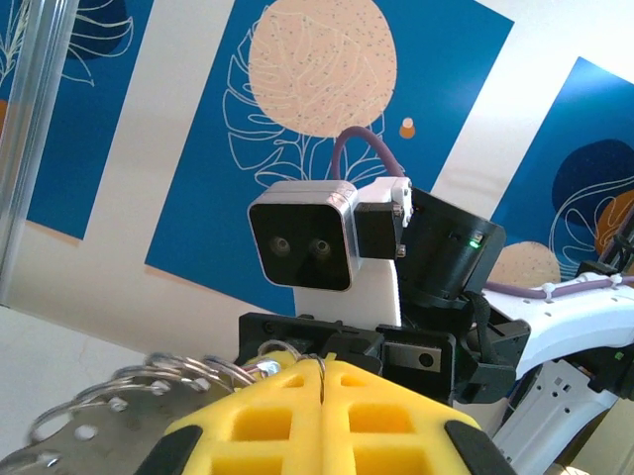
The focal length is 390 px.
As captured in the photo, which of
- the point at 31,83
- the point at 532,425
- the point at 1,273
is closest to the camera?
the point at 532,425

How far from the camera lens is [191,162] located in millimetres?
653

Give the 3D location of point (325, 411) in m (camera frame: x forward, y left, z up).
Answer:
(0.069, -0.001, -0.031)

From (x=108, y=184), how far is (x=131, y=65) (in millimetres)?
197

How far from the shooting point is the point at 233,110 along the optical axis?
63.5 centimetres

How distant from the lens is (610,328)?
13.89 inches

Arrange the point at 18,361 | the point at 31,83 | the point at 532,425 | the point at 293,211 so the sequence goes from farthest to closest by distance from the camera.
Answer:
the point at 31,83, the point at 18,361, the point at 532,425, the point at 293,211

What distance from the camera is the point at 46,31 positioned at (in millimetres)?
570

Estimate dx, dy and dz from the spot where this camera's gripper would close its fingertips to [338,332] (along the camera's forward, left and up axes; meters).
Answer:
(0.074, -0.007, -0.006)

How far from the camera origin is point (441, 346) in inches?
6.42

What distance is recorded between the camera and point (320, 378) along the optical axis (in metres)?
0.080

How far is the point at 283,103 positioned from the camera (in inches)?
25.02

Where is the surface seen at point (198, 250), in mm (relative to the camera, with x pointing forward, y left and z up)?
(694, 212, -25)

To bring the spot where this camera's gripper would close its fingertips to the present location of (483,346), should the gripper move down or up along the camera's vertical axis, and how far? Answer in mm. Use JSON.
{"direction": "down", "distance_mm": 37}

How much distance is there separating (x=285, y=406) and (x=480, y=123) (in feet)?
2.260

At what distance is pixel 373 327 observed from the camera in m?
0.179

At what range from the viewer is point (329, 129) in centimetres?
64.9

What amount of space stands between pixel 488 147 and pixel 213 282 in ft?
1.777

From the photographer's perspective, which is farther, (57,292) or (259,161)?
(57,292)

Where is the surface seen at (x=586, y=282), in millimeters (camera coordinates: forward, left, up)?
(373, -261, -44)

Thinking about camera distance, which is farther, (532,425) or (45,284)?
(45,284)

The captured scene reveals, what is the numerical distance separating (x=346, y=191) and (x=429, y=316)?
0.425ft

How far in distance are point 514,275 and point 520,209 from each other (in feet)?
0.420

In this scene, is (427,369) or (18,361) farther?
(18,361)

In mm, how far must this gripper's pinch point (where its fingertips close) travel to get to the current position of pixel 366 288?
82

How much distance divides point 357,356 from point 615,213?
0.780m

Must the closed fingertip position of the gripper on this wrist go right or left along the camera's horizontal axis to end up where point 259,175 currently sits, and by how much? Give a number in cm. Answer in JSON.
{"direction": "left", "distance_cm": 10.1}
